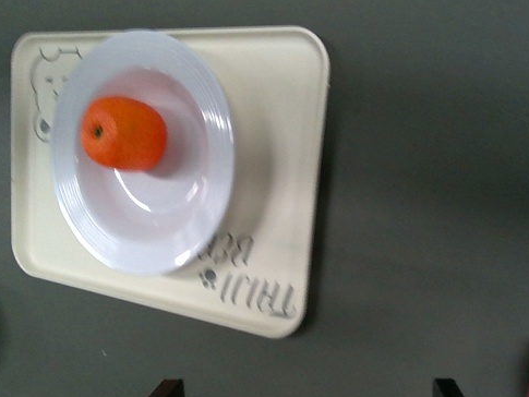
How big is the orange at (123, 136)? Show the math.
True span ≈ 6.5 cm
Endpoints: (123, 96), (123, 170)
Span in pixels = 170 − 96 = 74 px
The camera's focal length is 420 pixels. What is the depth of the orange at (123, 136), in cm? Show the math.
Distance = focal length × true span / span in pixels = 420 × 6.5 / 74 = 36.9 cm
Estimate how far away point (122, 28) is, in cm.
42.9
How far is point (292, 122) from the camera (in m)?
0.37
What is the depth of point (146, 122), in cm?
38.2
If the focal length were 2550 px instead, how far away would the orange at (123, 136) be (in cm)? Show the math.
Distance = focal length × true span / span in pixels = 2550 × 6.5 / 74 = 224.0 cm
